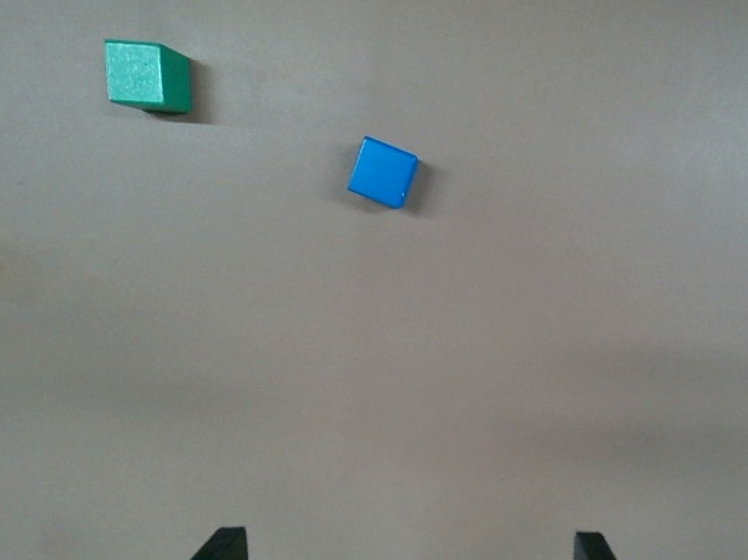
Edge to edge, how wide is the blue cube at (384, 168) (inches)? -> 2.0 inches
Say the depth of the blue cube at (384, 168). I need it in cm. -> 49.1 centimeters
